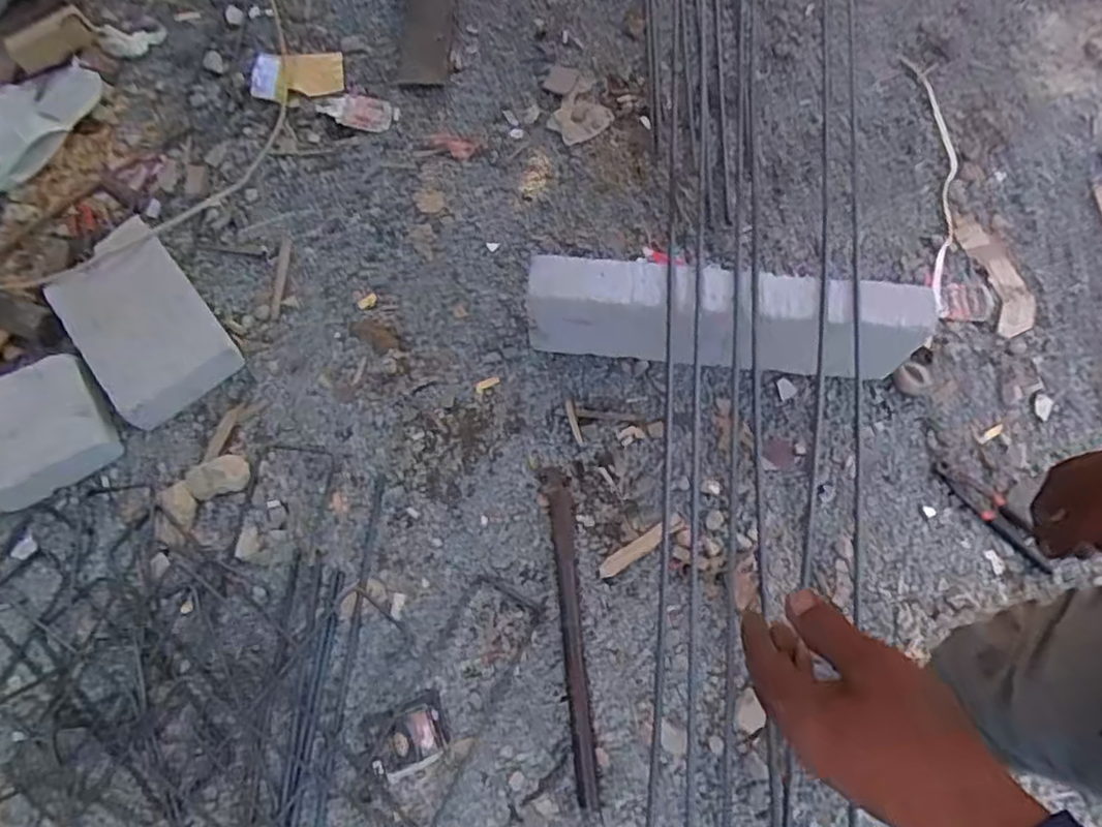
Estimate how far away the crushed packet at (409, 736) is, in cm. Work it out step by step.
Endpoints: (370, 765), (444, 718)
Real size ≈ 12.2 cm
Size in the image = sqrt((444 - 370)^2 + (765 - 718)^2) = 88 px
Focal length ≈ 730 px
Distance = focal length * real size / size in the image = 730 * 12.2 / 88 = 101.2 cm
